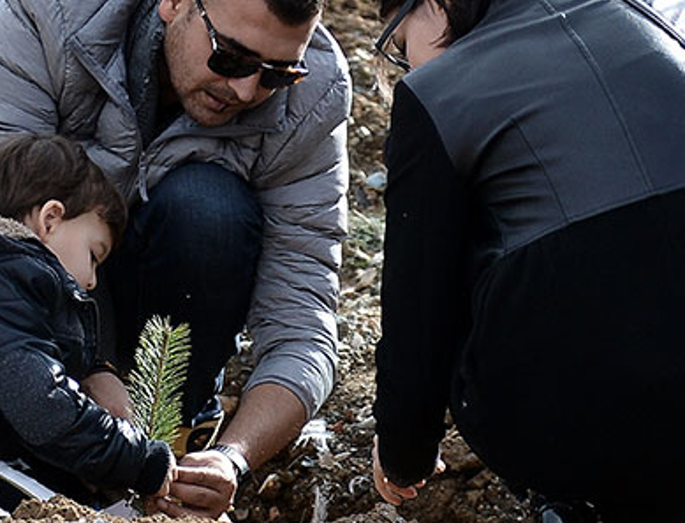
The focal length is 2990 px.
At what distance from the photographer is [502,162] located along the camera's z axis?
18.7 feet

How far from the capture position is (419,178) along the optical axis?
5.74 meters

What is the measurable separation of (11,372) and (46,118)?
49.1 inches

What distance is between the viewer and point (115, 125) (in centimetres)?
758

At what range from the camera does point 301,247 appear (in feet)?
26.2

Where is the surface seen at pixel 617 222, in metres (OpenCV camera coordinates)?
(0.52, -0.07, 5.61)

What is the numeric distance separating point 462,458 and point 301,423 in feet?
2.00

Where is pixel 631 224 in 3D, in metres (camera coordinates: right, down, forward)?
(0.54, -0.07, 5.61)

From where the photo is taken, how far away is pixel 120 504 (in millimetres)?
6602

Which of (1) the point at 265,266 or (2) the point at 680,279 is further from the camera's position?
(1) the point at 265,266

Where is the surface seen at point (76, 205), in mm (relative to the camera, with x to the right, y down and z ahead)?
(-610, -129, 6888)

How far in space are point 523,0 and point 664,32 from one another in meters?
0.29

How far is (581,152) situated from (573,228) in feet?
0.48

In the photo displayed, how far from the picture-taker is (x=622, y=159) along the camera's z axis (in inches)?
220

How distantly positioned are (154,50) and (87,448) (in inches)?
49.5

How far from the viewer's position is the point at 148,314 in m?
8.00

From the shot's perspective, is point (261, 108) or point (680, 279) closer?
point (680, 279)

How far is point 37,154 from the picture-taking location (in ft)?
22.5

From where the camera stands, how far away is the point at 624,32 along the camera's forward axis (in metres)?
5.76

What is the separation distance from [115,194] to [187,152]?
29.1 inches

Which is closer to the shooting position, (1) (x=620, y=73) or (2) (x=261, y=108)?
(1) (x=620, y=73)
